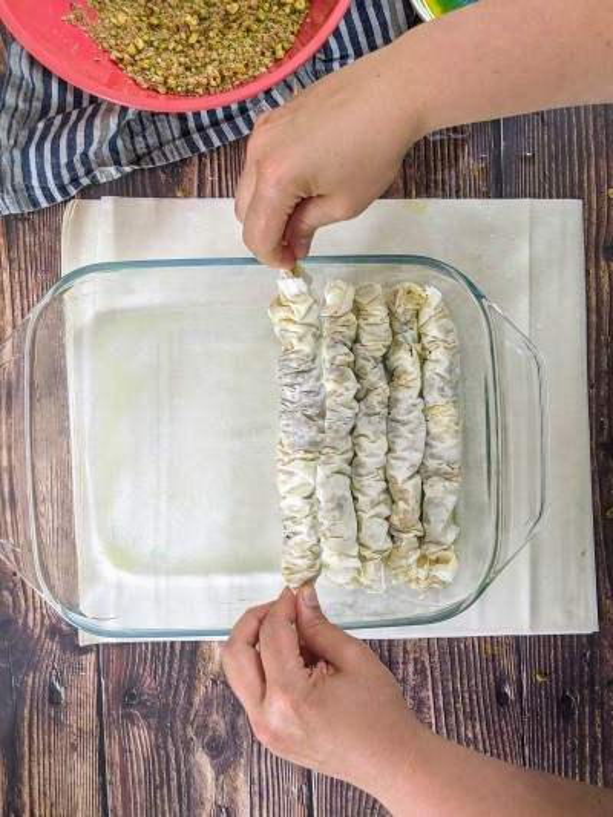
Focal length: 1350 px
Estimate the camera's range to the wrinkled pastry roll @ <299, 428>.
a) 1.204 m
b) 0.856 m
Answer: b
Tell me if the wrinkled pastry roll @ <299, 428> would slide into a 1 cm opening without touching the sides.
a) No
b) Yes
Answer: a
